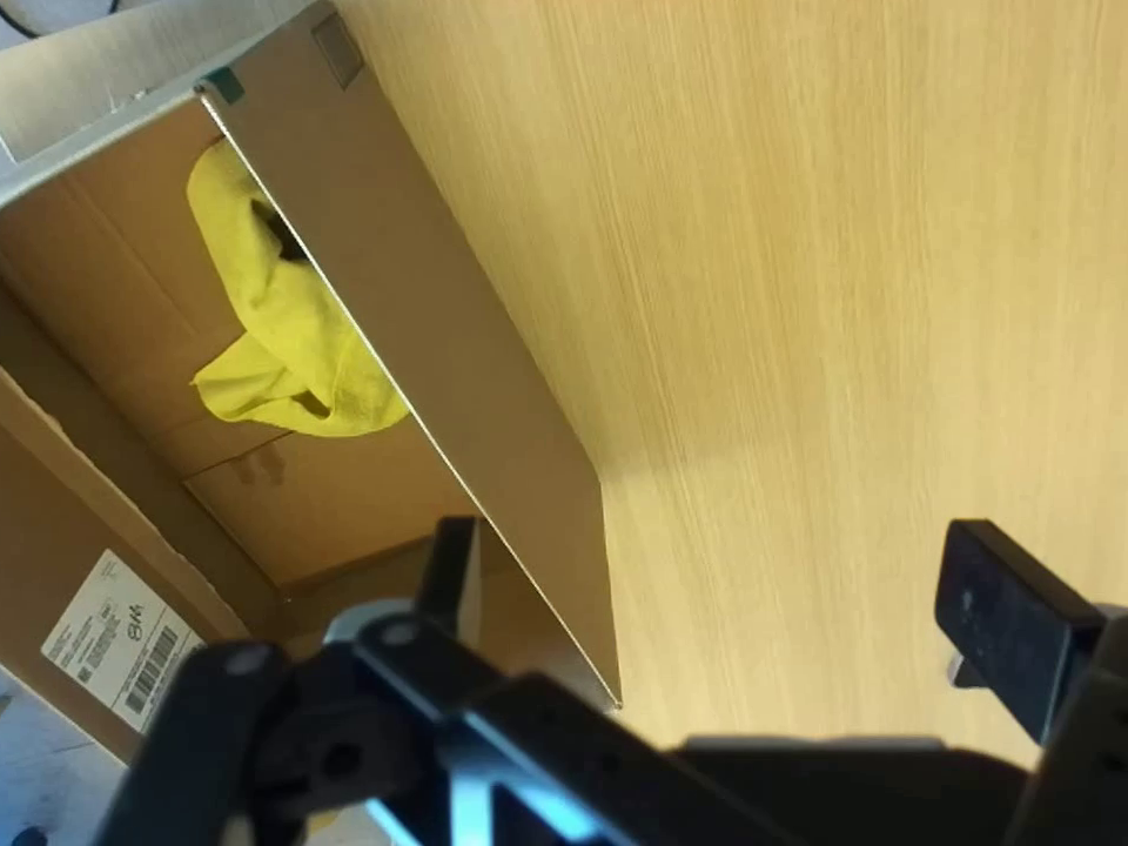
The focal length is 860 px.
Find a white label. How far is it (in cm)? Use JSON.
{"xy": [121, 639], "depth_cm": 66.4}
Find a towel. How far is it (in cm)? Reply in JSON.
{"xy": [301, 342], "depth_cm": 66.6}
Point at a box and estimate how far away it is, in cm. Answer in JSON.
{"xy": [465, 377], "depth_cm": 56.4}
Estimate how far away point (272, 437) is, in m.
0.779
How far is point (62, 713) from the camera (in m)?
0.597
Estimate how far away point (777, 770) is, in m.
0.092
